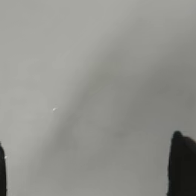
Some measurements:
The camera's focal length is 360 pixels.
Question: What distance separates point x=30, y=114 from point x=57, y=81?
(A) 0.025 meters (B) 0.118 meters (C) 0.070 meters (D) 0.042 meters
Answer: (A)

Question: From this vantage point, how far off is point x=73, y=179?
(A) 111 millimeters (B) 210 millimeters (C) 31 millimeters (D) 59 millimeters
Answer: (B)

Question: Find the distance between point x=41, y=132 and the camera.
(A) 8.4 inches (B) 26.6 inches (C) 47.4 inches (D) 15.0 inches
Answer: (A)

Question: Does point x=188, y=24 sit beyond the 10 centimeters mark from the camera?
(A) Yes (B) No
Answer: (A)

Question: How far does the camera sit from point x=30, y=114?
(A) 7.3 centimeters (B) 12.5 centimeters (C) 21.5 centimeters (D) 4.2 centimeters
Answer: (C)

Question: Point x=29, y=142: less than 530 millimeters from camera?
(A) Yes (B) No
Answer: (A)

